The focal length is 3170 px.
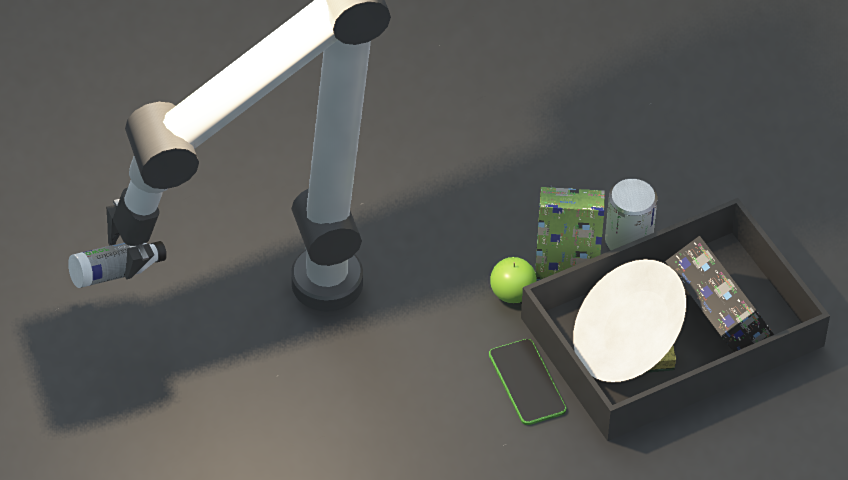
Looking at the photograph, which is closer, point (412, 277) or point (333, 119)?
point (333, 119)

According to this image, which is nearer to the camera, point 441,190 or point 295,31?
point 295,31

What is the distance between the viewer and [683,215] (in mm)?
4949

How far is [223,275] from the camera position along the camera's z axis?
4860 mm

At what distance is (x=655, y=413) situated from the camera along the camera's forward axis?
4683 mm

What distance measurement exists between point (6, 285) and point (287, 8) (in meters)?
0.718

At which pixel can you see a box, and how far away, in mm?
(718, 296), 4709 mm

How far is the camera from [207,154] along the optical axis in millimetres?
5014

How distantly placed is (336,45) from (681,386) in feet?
2.434

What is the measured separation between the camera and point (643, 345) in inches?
185.88

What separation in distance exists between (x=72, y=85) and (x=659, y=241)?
0.994m

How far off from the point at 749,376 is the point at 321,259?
2.176ft

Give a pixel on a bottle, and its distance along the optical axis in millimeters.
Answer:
(107,263), 4618 millimeters

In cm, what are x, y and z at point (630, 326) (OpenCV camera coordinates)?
(31.0, 13.0, 475.3)

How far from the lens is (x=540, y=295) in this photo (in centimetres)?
478.3

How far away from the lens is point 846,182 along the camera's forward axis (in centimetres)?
499.7

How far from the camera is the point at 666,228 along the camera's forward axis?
4.834 meters

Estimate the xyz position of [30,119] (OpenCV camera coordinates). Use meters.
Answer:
(-0.627, -0.192, 5.055)

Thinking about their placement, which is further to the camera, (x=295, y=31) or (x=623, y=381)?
(x=623, y=381)
